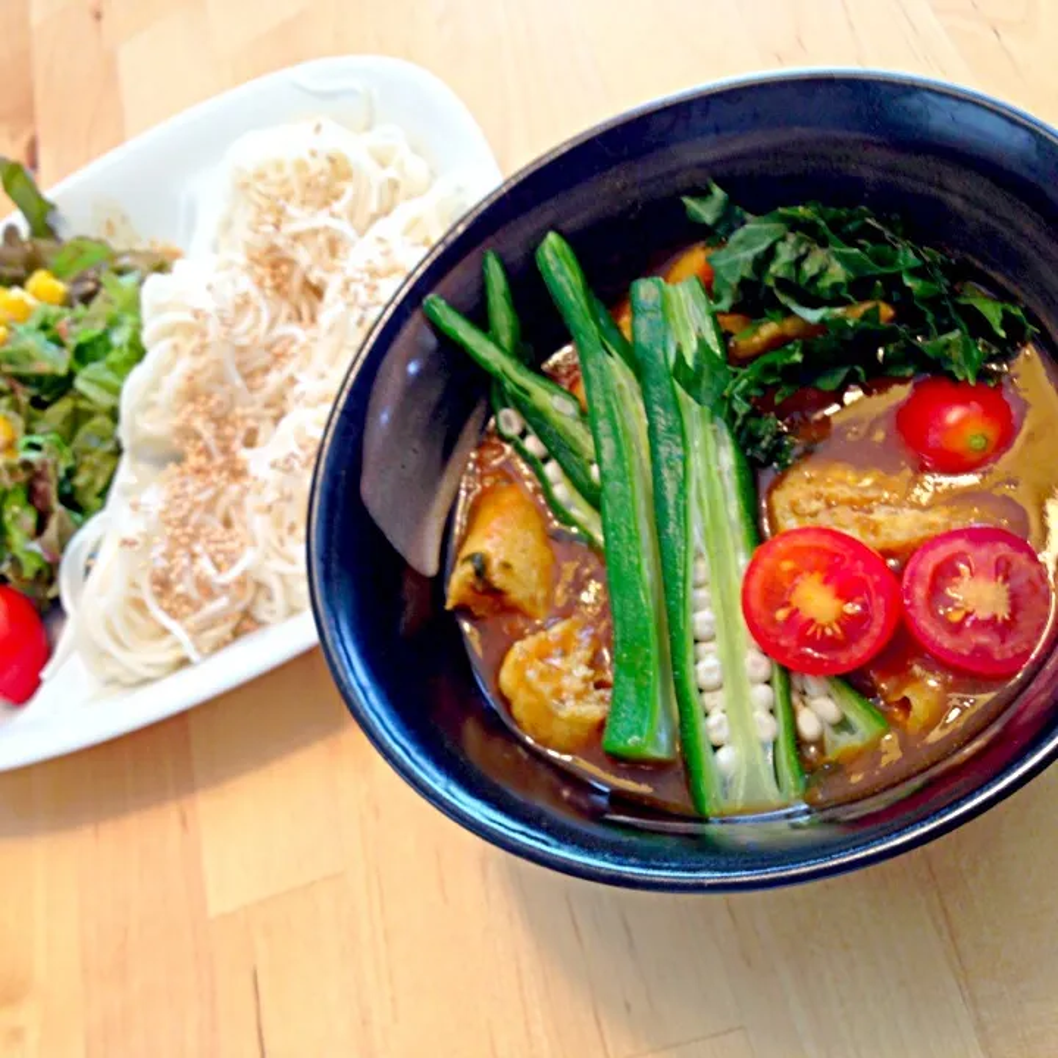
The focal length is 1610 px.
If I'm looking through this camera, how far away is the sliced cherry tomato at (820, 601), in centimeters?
roughly 27.9 cm

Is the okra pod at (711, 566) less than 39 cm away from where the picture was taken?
yes

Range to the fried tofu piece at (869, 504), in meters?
roughly 0.294 m

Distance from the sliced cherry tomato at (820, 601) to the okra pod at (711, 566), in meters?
roughly 0.025 m

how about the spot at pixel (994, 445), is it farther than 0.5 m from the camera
no

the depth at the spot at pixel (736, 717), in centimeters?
roughly 28.6 cm

